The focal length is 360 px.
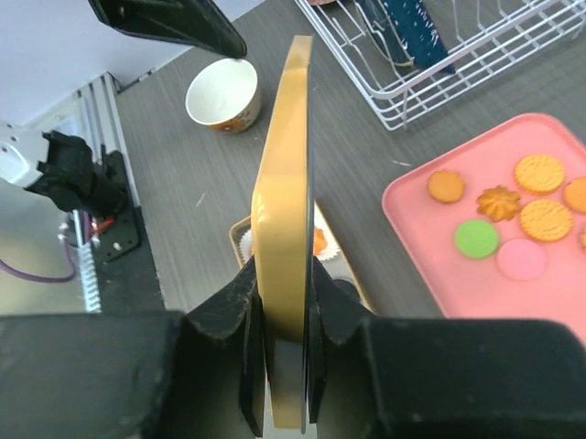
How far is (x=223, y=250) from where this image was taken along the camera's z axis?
1.638 feet

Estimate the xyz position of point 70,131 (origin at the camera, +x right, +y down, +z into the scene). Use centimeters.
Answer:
(-44.0, -17.2, 69.6)

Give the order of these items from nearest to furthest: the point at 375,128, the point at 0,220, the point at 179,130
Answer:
the point at 375,128
the point at 179,130
the point at 0,220

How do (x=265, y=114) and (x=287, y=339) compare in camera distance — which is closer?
(x=287, y=339)

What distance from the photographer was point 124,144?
638 millimetres

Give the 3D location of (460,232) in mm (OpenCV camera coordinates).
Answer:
(185, 15, 400)

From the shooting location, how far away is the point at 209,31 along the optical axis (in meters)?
0.19

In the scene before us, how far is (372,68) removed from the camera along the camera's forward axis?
519 mm

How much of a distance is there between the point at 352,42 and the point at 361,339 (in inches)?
23.14

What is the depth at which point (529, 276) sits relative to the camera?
0.36 metres

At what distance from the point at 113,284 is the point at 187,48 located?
485 mm

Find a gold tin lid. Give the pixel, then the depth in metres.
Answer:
(283,229), 0.082 metres

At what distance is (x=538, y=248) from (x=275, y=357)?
14.72 inches

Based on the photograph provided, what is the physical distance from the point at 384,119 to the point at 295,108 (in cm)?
35.2

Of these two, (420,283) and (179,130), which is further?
(179,130)

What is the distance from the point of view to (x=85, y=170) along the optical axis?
1.605 feet

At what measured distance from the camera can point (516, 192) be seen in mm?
396

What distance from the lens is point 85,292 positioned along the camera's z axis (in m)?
0.55
